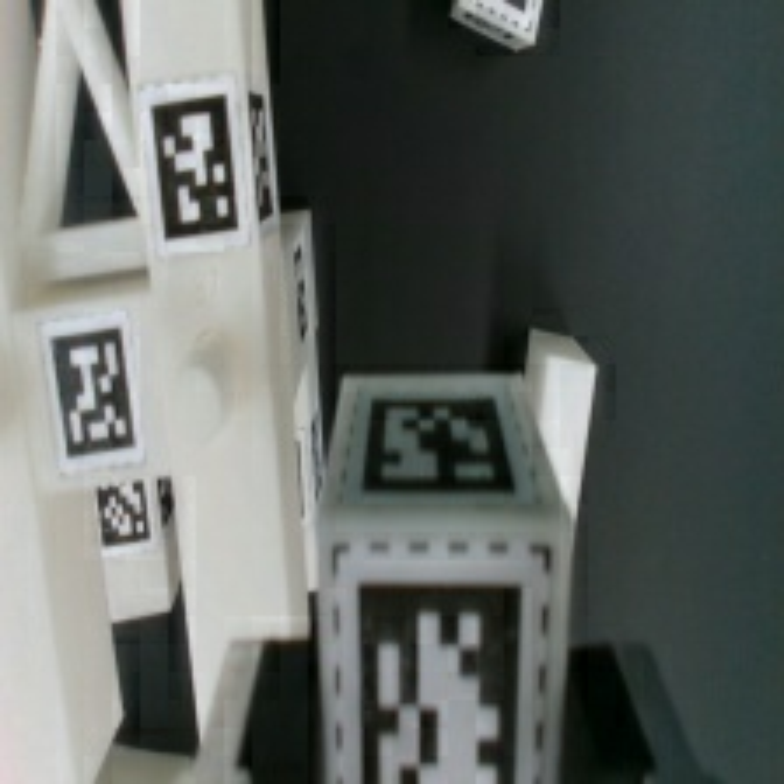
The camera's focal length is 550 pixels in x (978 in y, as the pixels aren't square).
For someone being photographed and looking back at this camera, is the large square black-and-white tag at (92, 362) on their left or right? Right
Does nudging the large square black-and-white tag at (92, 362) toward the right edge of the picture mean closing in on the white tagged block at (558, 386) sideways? Yes
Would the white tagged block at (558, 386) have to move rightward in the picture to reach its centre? No
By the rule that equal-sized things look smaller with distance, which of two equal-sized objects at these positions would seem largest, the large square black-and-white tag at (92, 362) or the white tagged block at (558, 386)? The large square black-and-white tag
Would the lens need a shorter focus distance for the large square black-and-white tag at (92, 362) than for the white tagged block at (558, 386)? Yes
